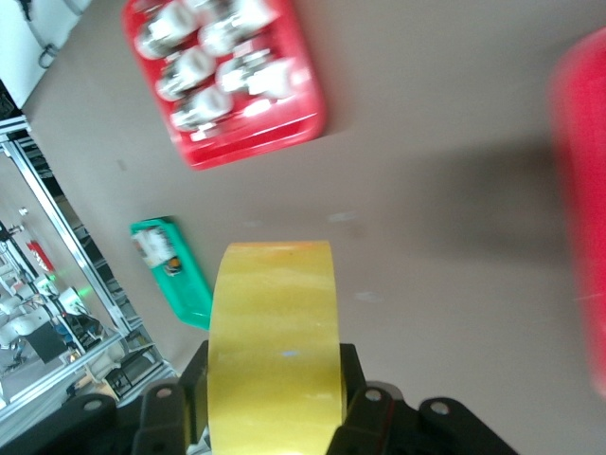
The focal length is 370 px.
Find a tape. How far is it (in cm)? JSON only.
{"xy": [275, 360], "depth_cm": 12.7}
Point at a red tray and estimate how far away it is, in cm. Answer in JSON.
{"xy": [268, 127], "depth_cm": 49.6}
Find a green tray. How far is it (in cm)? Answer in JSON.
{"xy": [186, 289], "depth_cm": 103.1}
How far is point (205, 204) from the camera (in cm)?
73.7
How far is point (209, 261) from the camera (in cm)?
85.4
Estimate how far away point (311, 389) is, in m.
0.125
